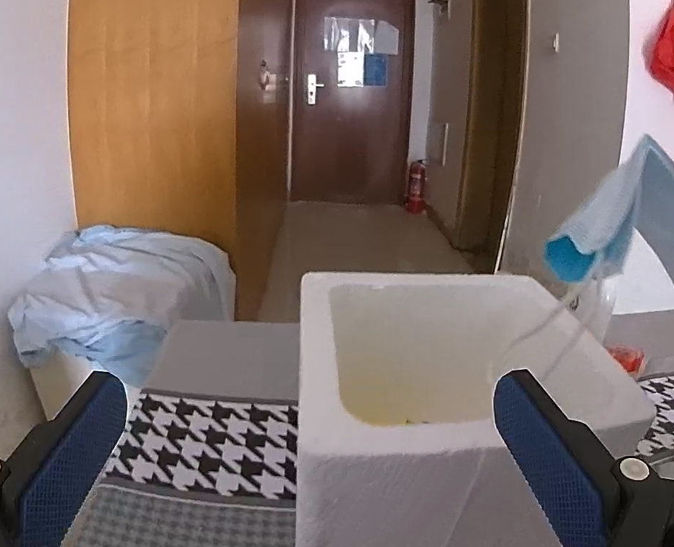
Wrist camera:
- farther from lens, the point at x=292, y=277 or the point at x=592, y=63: the point at x=292, y=277
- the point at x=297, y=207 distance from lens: 3.76 metres
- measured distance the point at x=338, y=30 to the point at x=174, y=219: 2.78 metres
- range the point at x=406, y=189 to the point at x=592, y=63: 2.56 metres
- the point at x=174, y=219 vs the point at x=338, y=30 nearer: the point at x=174, y=219
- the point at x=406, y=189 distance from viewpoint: 3.87 metres
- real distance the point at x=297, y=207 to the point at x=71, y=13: 2.75 metres
